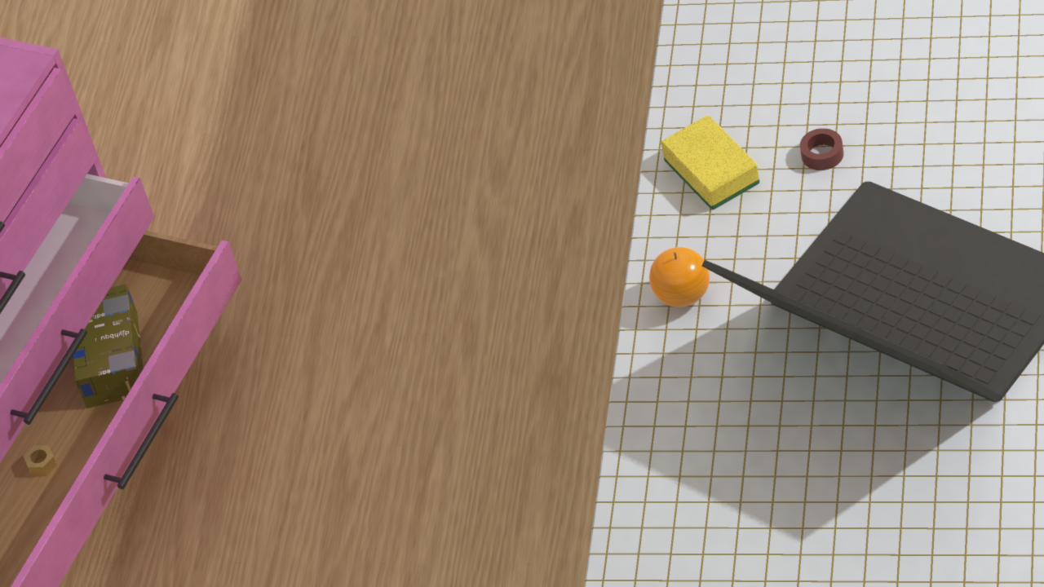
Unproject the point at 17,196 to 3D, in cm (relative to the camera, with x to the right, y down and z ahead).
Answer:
(-70.0, -13.4, 465.2)

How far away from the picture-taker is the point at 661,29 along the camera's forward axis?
4108 millimetres

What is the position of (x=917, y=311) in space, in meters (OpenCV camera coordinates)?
(0.441, 0.020, 3.733)

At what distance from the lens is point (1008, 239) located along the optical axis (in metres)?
3.781

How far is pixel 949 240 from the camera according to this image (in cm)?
379.4

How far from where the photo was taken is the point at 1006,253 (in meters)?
3.768

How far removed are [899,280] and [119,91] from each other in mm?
1970

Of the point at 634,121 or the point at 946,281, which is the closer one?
the point at 946,281

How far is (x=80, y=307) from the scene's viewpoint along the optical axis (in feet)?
15.539

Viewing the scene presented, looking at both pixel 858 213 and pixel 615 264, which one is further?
pixel 615 264

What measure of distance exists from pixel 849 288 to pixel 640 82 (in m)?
1.489

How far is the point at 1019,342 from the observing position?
12.074 feet

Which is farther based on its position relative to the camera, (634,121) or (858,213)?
(634,121)

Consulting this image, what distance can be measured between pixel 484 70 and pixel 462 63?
0.137ft

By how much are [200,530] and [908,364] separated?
1415mm

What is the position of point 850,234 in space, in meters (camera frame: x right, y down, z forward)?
(0.375, -0.067, 3.825)

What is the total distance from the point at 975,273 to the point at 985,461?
258 millimetres

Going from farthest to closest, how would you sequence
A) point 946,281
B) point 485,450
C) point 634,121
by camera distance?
1. point 634,121
2. point 485,450
3. point 946,281

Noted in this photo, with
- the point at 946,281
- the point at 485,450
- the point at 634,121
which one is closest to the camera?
the point at 946,281

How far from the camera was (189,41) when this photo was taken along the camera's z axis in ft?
17.853

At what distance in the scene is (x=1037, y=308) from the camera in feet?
12.168

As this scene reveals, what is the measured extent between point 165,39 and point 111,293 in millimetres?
733

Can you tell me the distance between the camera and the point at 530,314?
4.938 metres
